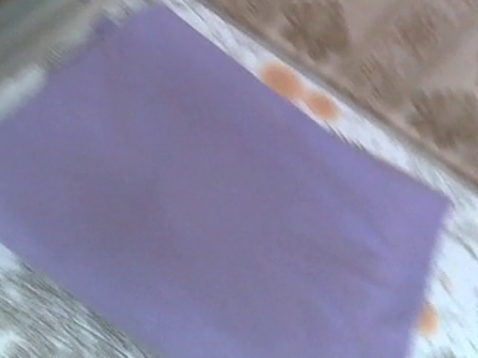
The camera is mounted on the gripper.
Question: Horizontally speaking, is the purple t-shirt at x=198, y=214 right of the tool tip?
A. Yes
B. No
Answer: B

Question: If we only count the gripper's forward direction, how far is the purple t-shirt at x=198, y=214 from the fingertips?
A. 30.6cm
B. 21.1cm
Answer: B

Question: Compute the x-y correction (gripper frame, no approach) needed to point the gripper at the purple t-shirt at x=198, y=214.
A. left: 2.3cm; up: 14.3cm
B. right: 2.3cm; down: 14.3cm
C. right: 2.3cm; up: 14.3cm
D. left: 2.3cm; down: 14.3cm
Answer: D

